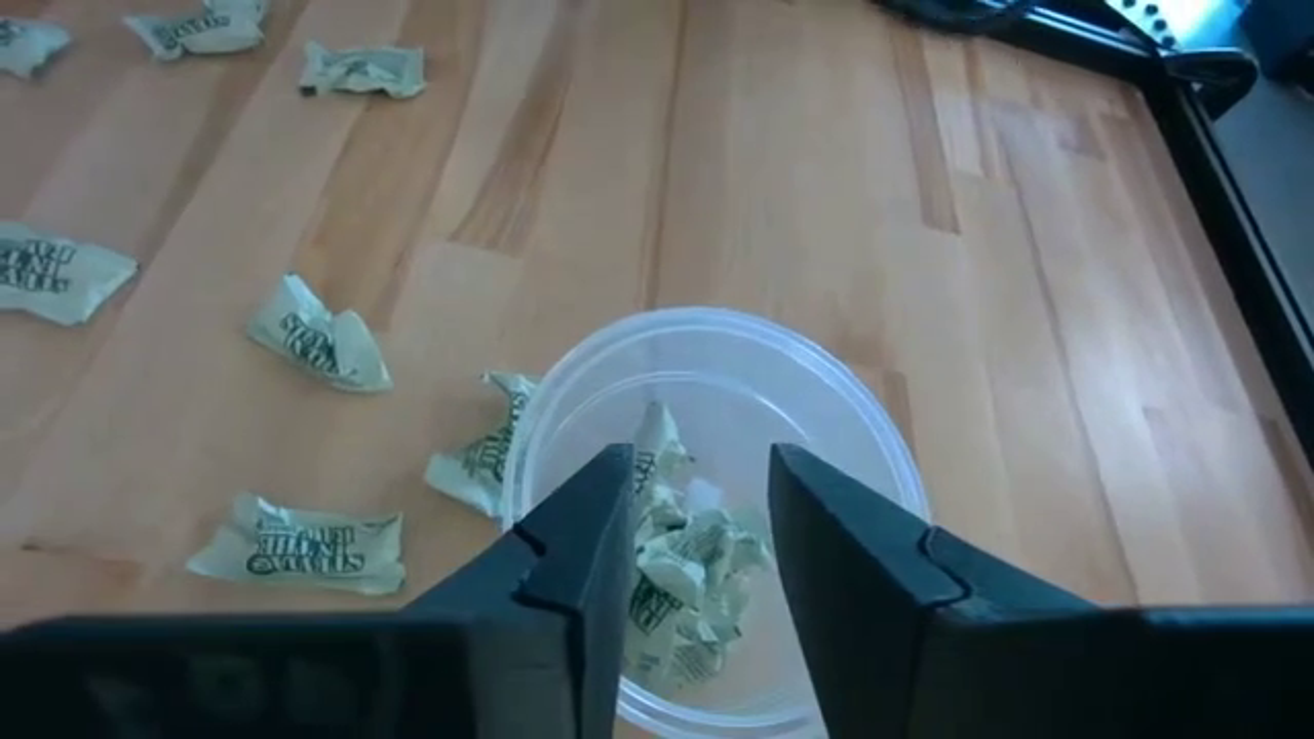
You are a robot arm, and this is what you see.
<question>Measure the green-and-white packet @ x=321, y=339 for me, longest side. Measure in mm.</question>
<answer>53mm end to end.</answer>
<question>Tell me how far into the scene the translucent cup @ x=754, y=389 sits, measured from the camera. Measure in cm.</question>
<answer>It's roughly 20.0cm from the lens.</answer>
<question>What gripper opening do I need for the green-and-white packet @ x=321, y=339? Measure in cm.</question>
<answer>2.5cm</answer>
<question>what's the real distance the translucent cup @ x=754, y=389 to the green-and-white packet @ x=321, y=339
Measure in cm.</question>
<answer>Close to 15.1cm.</answer>
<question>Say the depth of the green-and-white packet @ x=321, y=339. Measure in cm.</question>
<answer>Roughly 23.3cm.</answer>
